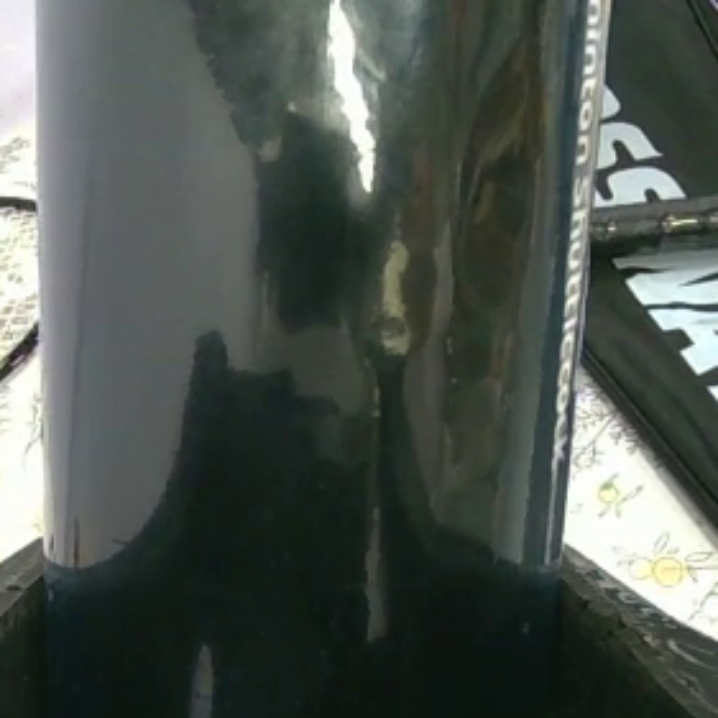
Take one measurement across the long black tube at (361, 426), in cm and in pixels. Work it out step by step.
Actual size ≈ 5.7 cm
Edge pixels: (47, 426), (568, 426)
Apparent size = 568 - 47 = 521 px
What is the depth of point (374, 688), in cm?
10.1
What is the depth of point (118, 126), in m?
0.093
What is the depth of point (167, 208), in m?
0.092
